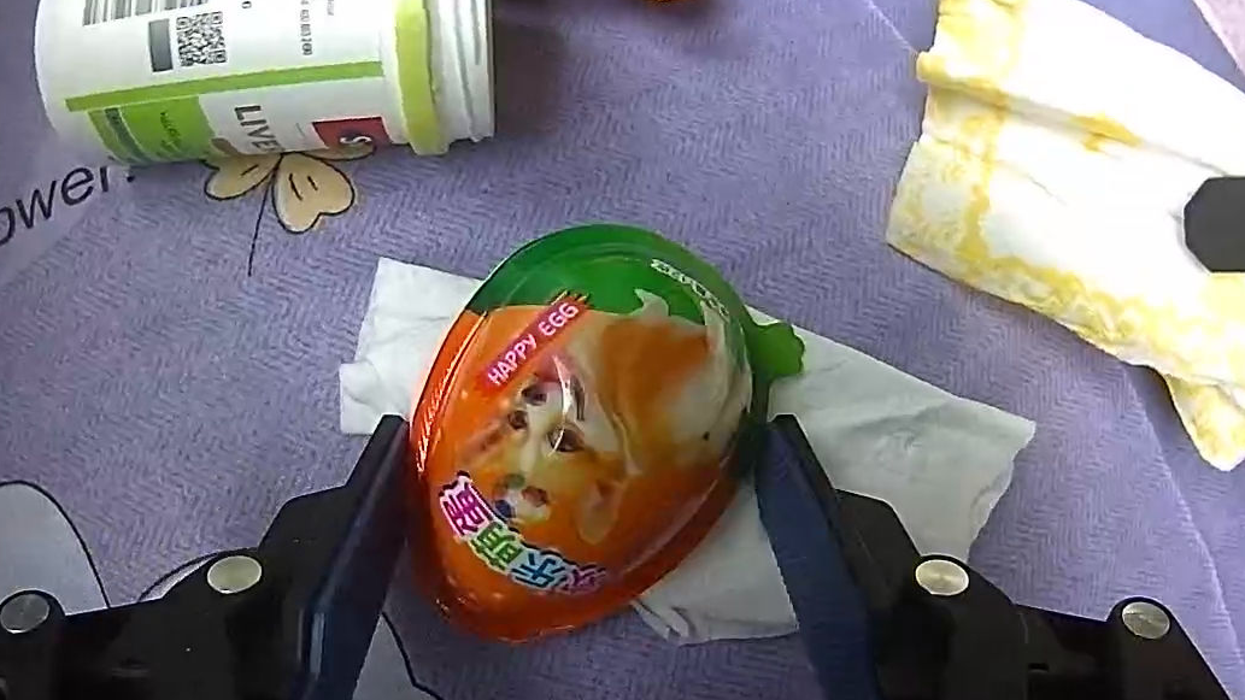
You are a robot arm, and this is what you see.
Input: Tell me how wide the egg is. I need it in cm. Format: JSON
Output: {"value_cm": 5.1}
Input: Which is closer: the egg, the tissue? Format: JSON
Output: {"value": "egg"}
